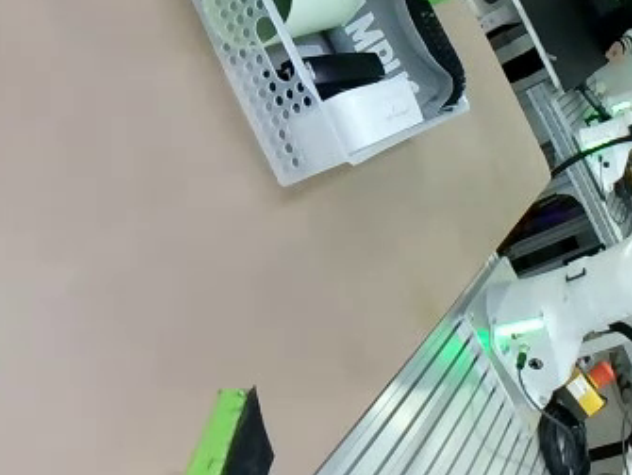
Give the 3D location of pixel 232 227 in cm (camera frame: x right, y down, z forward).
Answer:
(-6.0, -0.7, 49.3)

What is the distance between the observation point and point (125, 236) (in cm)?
41.7

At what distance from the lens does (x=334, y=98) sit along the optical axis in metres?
0.527

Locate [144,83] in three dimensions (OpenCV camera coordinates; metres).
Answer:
(-0.123, -0.107, 0.468)

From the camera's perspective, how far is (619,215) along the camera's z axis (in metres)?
1.940

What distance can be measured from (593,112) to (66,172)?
1.933 meters

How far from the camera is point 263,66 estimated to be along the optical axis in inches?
20.14

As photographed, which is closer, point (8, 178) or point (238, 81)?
point (8, 178)

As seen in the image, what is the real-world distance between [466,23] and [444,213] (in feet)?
1.493

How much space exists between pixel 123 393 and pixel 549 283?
0.773 m

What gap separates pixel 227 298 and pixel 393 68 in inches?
13.42

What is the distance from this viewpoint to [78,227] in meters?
0.391

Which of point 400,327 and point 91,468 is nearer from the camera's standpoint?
point 91,468

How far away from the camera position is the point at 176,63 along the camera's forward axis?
502mm

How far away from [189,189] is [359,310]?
0.185 m

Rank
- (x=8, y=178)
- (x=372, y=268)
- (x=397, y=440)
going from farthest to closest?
(x=397, y=440) > (x=372, y=268) > (x=8, y=178)

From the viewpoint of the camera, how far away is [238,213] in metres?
0.502

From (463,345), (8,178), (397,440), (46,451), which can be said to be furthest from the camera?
(463,345)

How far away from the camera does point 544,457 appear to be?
1040mm

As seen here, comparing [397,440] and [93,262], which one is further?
[397,440]

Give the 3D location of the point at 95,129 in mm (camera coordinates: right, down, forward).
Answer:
(-143, -68, 423)

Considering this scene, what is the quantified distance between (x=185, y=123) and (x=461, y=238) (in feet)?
1.268

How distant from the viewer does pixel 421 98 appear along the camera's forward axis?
678 mm
